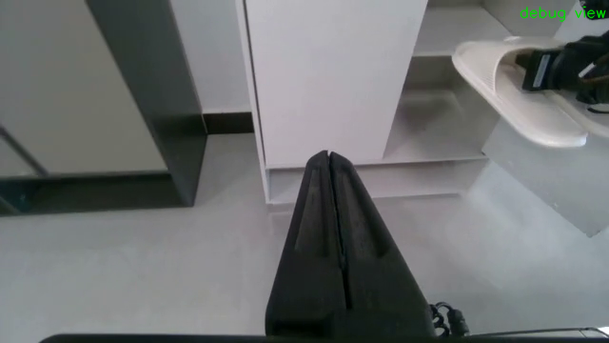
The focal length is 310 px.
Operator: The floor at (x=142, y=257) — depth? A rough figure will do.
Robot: Estimated at 60 centimeters.
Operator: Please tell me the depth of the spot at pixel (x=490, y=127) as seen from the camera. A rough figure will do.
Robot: About 58 centimeters.
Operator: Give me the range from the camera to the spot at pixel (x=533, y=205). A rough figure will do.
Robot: About 70 centimeters.
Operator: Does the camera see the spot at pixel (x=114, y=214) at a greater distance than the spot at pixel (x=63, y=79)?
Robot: Yes.
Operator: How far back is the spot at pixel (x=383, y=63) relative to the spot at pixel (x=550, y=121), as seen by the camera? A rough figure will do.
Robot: It's 13 centimeters farther away.
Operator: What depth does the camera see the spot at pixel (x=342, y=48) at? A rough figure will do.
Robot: About 42 centimeters.
